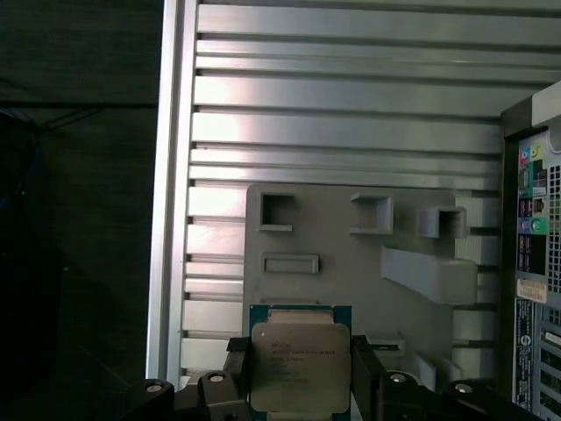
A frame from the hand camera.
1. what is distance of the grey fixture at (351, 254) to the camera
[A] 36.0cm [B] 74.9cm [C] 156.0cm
A
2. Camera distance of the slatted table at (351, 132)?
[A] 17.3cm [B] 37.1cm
B
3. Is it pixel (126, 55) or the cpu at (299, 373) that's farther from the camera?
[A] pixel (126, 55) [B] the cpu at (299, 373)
A
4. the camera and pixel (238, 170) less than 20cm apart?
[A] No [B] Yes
A
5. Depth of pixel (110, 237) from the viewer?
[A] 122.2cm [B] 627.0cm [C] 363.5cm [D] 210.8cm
A
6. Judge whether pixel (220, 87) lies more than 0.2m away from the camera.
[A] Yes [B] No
A
